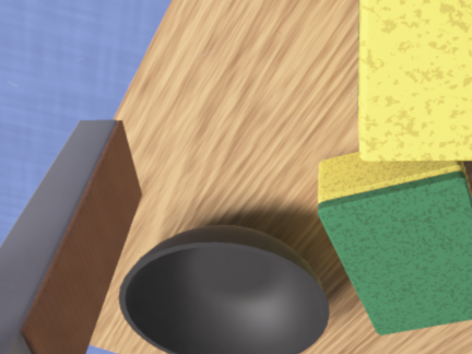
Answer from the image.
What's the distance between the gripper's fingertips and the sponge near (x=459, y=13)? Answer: 112 millimetres
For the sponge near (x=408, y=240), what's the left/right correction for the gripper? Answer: 32 millimetres to the right
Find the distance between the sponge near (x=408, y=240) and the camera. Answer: 261 millimetres
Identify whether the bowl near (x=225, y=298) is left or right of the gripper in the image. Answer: left
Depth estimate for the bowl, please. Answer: 332 millimetres
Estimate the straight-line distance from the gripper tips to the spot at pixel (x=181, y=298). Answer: 253 millimetres
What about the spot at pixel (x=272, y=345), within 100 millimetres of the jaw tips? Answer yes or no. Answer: no
